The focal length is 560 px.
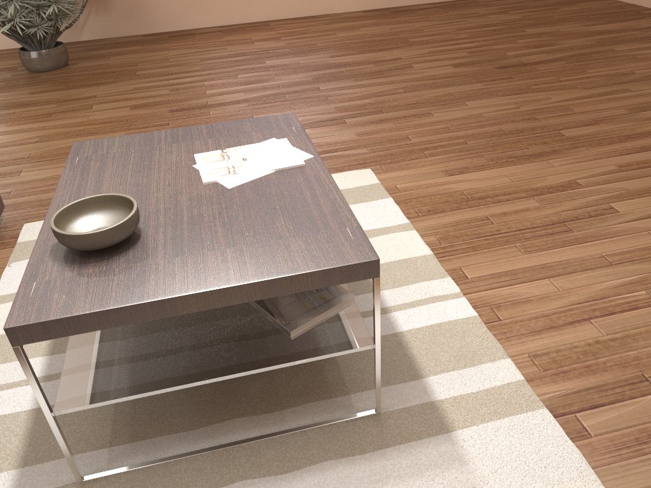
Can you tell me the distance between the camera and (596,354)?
1821 mm

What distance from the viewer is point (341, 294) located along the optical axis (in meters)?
1.70

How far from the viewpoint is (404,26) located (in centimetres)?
599

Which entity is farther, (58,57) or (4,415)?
(58,57)

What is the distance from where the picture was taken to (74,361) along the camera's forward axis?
5.06ft

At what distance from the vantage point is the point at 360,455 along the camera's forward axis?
5.06 ft

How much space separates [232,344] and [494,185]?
1.78m

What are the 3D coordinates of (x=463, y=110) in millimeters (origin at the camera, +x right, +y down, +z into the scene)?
(917, -888, 3758)

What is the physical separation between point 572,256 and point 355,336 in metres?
1.19

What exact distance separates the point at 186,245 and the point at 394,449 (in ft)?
2.60

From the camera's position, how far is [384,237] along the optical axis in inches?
97.1

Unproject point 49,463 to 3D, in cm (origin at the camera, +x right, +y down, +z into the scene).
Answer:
(-77, 61, 158)

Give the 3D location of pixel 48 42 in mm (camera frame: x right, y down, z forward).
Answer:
(-2546, -1856, 5184)

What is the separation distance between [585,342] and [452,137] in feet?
5.92

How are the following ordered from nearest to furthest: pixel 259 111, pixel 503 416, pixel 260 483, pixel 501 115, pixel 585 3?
pixel 260 483 < pixel 503 416 < pixel 501 115 < pixel 259 111 < pixel 585 3

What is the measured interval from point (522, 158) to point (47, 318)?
258 cm

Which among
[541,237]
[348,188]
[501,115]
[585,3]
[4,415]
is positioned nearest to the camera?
[4,415]

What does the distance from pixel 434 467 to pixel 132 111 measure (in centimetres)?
352

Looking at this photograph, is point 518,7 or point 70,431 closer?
point 70,431

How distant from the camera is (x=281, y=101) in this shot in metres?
4.14

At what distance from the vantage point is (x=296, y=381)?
1791mm

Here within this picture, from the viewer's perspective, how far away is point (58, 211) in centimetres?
149

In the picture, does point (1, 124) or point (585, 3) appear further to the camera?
point (585, 3)
